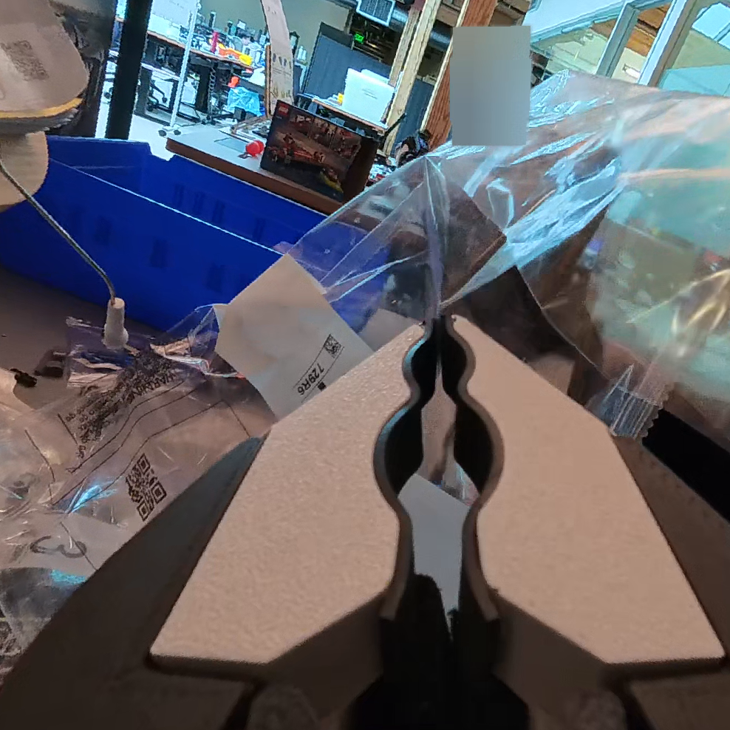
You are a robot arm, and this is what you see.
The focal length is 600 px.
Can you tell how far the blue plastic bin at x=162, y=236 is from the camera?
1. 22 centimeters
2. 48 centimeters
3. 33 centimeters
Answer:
2
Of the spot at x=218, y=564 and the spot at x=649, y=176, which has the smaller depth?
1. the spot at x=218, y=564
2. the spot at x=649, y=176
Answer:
1
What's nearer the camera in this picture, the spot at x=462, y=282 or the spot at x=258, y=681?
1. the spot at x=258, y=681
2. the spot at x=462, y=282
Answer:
1
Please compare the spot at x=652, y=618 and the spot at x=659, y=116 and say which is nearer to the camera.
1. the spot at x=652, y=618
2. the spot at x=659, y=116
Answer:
1
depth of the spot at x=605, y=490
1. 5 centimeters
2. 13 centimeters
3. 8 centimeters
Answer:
3
